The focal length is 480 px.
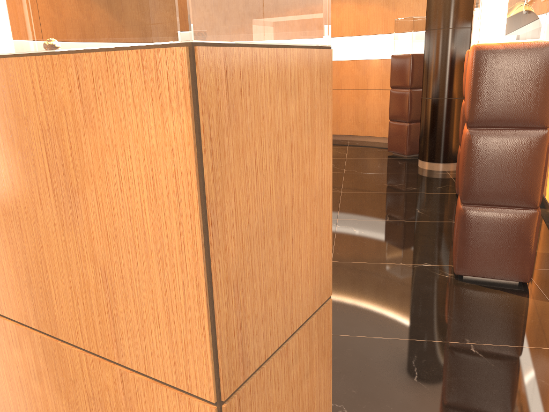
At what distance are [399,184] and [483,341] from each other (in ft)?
11.1

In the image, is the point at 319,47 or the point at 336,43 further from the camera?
the point at 336,43

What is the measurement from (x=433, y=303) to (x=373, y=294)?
0.37 m

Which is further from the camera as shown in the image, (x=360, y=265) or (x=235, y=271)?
(x=360, y=265)

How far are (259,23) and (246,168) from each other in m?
0.21

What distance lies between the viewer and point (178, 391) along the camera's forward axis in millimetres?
756

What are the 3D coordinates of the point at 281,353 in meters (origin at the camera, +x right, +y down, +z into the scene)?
(0.01, 0.27, 0.86)

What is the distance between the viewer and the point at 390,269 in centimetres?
338

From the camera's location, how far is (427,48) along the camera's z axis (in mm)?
6072

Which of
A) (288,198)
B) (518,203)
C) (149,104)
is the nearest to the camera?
(149,104)

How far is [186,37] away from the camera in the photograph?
22.4 inches

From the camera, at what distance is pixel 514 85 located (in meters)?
2.73

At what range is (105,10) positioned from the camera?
63 centimetres

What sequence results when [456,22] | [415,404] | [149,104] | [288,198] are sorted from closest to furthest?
1. [149,104]
2. [288,198]
3. [415,404]
4. [456,22]

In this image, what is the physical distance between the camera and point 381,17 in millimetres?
8026

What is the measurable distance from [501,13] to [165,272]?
274 cm

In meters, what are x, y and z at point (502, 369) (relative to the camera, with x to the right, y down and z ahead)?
(1.08, 0.78, 2.25)

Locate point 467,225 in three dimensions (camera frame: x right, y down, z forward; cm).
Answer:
(124, 12, 305)

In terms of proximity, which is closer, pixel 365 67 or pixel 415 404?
pixel 415 404

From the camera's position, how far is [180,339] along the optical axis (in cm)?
72

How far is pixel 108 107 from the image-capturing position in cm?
66

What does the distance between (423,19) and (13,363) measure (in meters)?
6.97

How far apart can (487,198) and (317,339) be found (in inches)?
92.4
